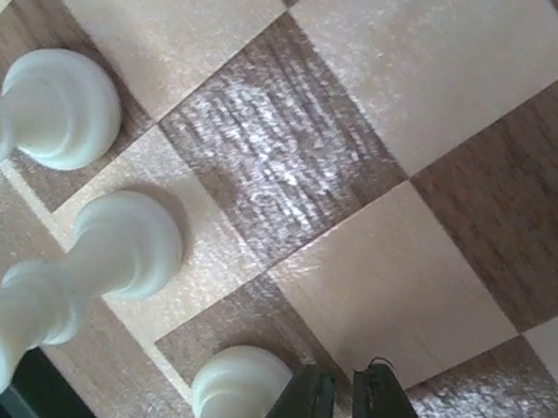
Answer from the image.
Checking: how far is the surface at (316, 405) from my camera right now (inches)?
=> Approx. 3.1 in.
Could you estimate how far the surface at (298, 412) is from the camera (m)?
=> Approx. 0.072 m.
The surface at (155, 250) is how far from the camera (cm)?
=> Approx. 10.0 cm.
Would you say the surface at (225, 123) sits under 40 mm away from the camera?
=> Nope.
